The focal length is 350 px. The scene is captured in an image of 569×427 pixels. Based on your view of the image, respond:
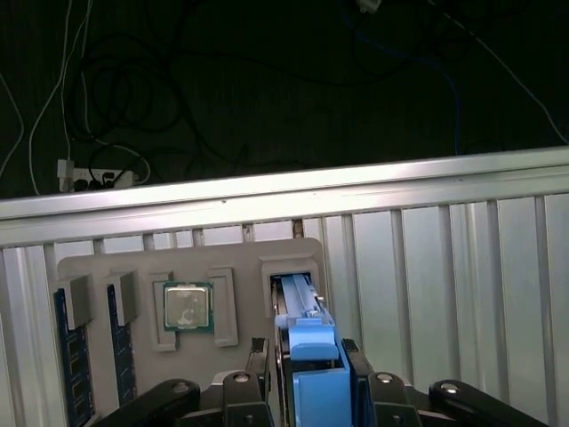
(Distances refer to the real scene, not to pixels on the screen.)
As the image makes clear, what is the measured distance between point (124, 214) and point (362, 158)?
0.95 metres

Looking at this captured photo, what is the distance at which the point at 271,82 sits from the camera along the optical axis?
3.614ft

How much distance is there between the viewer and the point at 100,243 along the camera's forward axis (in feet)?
0.91

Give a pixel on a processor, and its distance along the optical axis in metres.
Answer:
(187, 307), 0.261 metres

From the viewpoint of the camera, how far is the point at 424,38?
1110mm

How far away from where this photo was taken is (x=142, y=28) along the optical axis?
42.58 inches

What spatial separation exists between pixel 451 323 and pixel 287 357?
208mm

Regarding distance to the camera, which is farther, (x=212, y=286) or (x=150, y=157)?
(x=150, y=157)

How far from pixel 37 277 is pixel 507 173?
0.39 metres

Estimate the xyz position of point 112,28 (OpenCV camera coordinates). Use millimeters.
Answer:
(-535, -591, 1081)

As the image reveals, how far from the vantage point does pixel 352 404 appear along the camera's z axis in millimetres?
120

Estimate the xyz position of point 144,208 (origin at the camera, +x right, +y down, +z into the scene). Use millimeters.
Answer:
(-111, -8, 278)

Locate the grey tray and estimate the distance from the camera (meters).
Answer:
(240, 258), 0.272 meters

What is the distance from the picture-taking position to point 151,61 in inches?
42.84

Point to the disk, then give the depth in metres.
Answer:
(302, 307), 0.168 metres

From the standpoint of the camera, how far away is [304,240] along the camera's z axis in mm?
276

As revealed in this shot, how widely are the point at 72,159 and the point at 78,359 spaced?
1.03 metres

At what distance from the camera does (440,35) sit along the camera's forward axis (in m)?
1.11

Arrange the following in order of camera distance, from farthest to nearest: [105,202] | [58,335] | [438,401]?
[105,202] > [58,335] > [438,401]

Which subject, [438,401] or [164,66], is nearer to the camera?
[438,401]
